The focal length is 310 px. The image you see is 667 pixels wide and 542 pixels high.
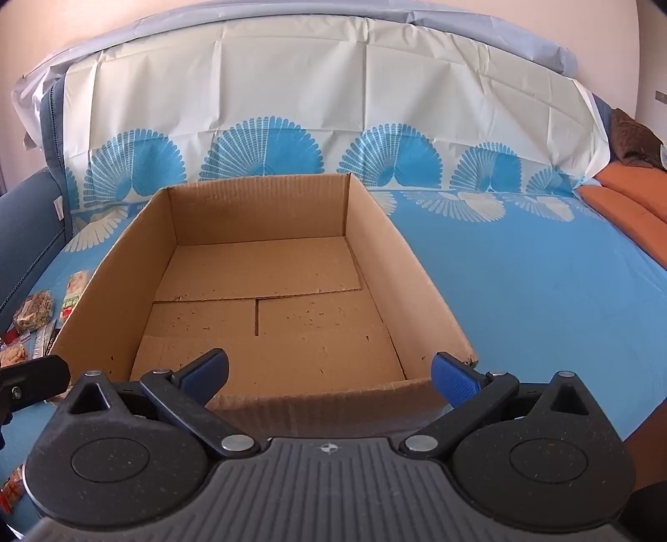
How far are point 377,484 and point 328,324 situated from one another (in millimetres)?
283

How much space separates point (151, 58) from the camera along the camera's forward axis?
0.464m

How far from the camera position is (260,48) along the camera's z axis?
20.36 inches

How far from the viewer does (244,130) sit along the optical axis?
1.916ft

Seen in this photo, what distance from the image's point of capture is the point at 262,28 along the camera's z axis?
498mm

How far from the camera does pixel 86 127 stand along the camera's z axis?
0.473 m

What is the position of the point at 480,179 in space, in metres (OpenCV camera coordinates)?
(0.405, -0.268, 0.740)

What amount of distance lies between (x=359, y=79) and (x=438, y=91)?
202mm

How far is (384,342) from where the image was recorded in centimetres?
30.4

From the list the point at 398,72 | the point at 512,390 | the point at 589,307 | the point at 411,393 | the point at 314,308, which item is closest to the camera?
the point at 512,390

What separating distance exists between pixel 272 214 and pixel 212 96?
13.49 inches

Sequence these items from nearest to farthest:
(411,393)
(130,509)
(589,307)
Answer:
(130,509) → (411,393) → (589,307)

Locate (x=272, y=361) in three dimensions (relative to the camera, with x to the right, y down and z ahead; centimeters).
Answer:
(-5.5, 7.8, 28.9)

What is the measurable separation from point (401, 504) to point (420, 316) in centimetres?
18.2

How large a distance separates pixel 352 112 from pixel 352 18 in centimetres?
24.7

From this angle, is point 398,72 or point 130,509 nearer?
point 130,509

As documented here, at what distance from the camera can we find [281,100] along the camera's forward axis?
0.576 m

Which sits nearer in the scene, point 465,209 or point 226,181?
point 226,181

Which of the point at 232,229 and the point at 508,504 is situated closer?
the point at 508,504

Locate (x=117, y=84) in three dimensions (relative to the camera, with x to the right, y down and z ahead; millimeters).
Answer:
(-467, -431, 463)

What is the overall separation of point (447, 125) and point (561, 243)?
0.394m

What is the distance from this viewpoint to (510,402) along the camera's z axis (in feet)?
0.245

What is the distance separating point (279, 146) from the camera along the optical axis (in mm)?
617
